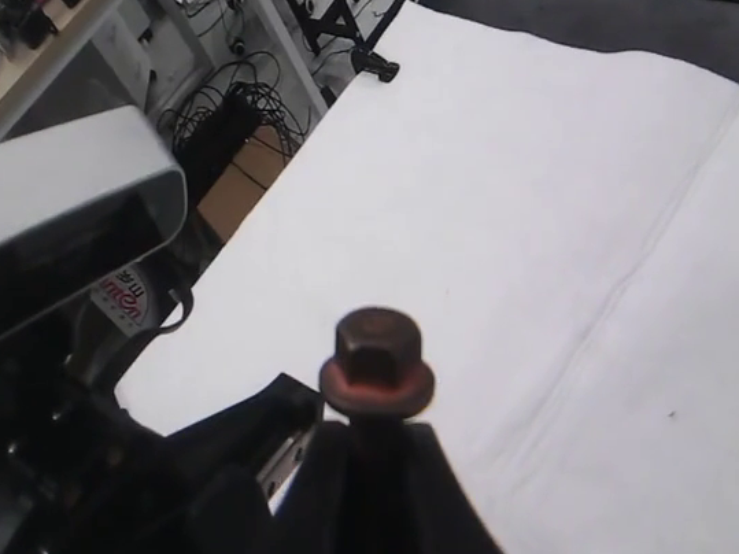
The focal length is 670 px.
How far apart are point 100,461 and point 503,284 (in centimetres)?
35.5

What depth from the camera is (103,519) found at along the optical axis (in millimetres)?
156

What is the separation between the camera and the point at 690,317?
40.0 cm

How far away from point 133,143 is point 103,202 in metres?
0.017

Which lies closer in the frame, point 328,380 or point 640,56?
point 328,380

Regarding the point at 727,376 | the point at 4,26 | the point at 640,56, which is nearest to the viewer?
the point at 727,376

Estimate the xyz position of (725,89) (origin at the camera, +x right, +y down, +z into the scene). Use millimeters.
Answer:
(249, -131, 480)

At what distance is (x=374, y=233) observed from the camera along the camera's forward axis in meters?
0.569

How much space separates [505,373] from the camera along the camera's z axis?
1.437 feet

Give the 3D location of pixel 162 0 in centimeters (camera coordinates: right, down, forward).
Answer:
(-67.8, -90.5, 226.6)

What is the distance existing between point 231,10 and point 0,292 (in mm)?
2546

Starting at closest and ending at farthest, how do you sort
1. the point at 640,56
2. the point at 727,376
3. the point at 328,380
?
the point at 328,380 → the point at 727,376 → the point at 640,56

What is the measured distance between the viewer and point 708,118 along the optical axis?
47.3cm

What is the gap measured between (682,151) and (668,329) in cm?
13.9

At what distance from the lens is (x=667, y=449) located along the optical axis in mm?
366

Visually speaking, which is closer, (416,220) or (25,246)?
(25,246)

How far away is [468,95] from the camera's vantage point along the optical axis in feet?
1.985

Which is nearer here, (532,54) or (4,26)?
(532,54)

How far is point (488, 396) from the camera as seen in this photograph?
0.434 m

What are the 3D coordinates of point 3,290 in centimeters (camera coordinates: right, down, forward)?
(-7.3, 0.3, 13.8)

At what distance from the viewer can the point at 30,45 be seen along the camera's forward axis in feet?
3.906

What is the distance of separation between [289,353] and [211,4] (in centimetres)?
225.5

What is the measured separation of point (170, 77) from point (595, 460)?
2.311 meters
